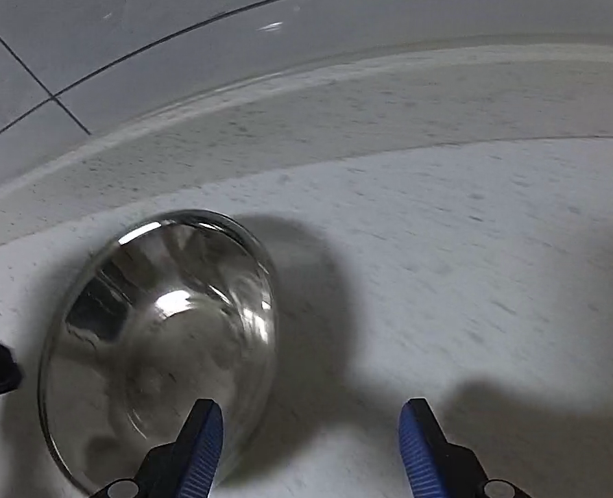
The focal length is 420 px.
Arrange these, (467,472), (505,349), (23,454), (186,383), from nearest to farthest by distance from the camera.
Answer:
(467,472), (505,349), (186,383), (23,454)

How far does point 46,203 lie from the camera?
0.957 ft

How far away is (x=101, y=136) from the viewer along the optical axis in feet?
0.824

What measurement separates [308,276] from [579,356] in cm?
12.3

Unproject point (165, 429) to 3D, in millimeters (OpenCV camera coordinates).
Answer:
(-61, 76, 161)

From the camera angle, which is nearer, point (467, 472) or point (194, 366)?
point (467, 472)

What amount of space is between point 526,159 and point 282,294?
0.138 meters

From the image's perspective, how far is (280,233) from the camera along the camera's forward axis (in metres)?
0.215

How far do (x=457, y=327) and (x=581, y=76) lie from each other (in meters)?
0.142

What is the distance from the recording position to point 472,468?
80 millimetres

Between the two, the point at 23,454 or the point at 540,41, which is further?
the point at 23,454

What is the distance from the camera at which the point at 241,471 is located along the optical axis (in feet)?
0.509

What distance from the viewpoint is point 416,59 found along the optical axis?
182 millimetres

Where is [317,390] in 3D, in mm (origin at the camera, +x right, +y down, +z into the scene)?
(4, 57, 164)

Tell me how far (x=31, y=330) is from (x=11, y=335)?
0.095 feet

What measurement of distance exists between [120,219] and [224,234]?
0.141m

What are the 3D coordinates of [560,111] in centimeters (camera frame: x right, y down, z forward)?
(13.0, -7.6, 18.3)

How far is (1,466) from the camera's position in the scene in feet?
0.656

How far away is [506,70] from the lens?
17.5 centimetres

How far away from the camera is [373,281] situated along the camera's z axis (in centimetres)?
18.2

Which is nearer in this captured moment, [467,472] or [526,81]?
[467,472]

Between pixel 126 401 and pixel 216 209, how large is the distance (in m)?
0.119

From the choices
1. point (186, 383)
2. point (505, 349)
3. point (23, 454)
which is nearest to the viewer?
point (505, 349)
